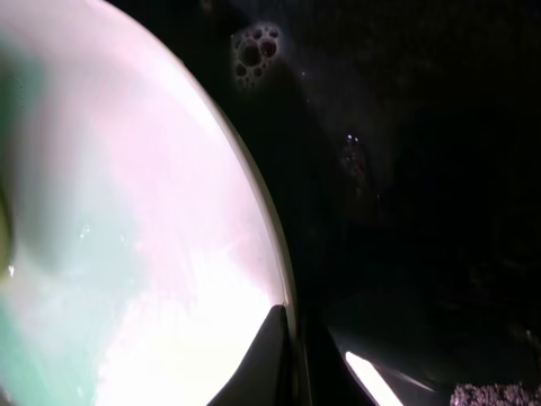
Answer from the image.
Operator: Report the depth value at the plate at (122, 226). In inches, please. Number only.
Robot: 5
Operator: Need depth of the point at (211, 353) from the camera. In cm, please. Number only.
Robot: 12
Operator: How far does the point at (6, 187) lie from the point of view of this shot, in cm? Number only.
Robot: 15
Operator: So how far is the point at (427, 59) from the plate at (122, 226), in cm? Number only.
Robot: 10
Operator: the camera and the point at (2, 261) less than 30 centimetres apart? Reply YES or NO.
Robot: YES.
